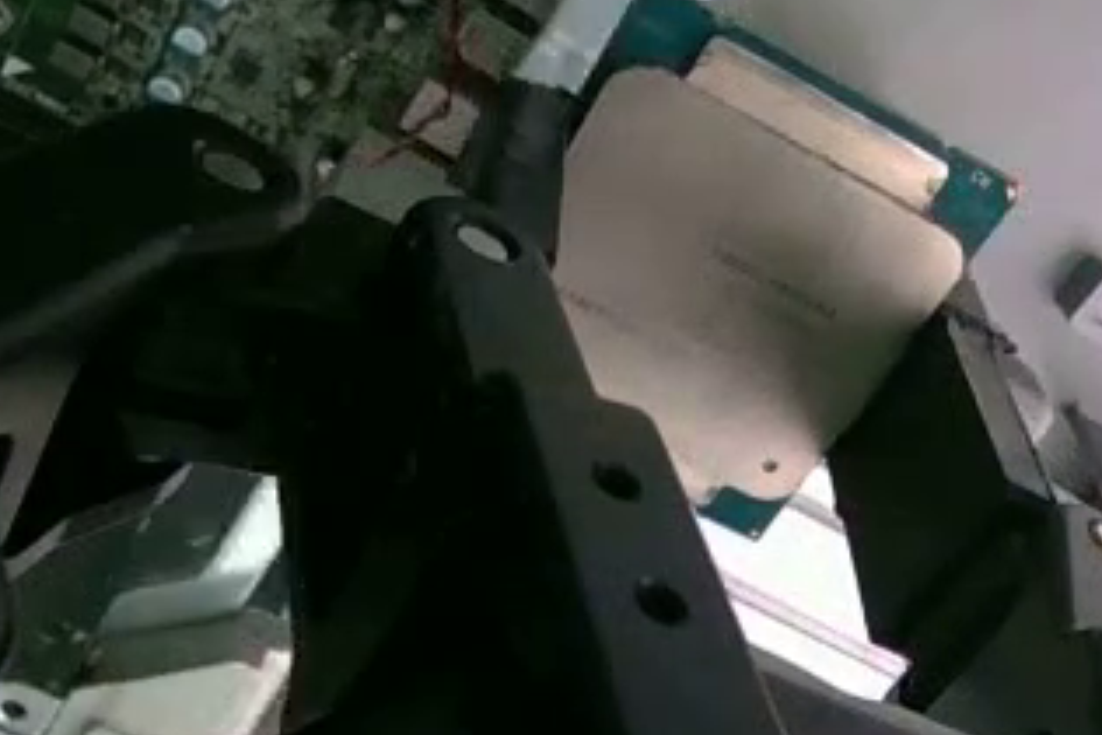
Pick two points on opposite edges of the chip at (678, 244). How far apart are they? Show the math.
Actual span: about 4.0 cm
Edge pixels: (564, 179), (892, 366)
Span in pixels = sqrt((892 - 564)^2 + (366 - 179)^2) = 378 px
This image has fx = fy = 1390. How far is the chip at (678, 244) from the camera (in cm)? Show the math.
Distance = focal length * actual span / span in pixels = 1390 * 4.0 / 378 = 14.7 cm
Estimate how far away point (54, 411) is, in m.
0.09
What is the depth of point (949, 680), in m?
0.12
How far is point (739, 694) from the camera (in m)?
0.07
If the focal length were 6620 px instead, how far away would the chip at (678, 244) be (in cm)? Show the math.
Distance = focal length * actual span / span in pixels = 6620 * 4.0 / 378 = 70.1 cm
